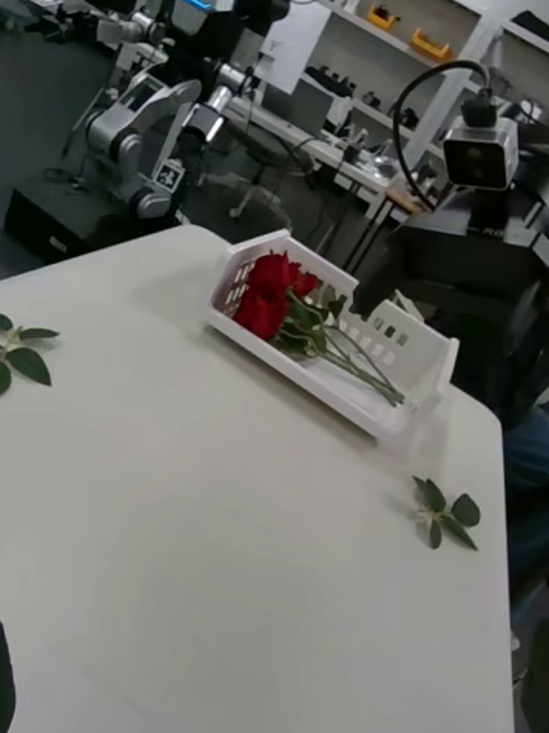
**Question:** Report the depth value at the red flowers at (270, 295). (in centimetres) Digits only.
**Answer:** 90.8

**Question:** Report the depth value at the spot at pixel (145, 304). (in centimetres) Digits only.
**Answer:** 87.3

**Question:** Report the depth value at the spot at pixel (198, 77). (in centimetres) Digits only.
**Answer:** 217.0

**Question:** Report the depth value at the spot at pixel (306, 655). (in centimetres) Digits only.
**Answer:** 52.6

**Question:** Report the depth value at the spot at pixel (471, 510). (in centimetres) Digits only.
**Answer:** 82.7

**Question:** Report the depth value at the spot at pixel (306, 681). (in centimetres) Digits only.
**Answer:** 50.5

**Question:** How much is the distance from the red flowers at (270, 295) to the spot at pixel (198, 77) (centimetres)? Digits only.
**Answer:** 160.7

